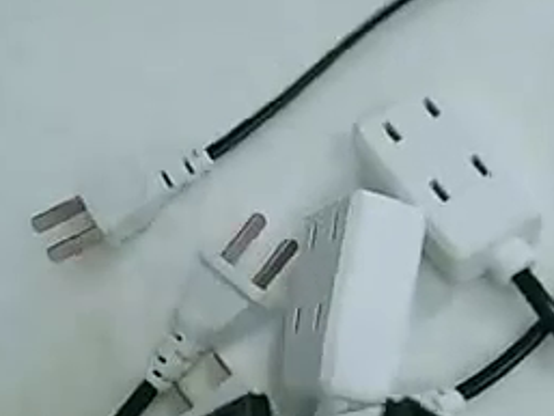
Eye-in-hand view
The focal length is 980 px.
Judge whether the spot at <503, 65> lies more than 0.22 m away from the camera. (Y/N) Y
Judge whether the spot at <246, 65> lies more than 0.7 m away from the camera. (Y/N) N
Judge whether the spot at <227, 266> lies more than 0.49 m away from the camera. (Y/N) N
Judge whether the spot at <397, 300> lies more than 0.2 m away from the camera. (Y/N) Y
Judge whether the spot at <162, 91> lies more than 0.13 m away from the camera. (Y/N) Y
Judge whether the spot at <111, 238> lies more than 0.5 m away from the camera. (Y/N) N
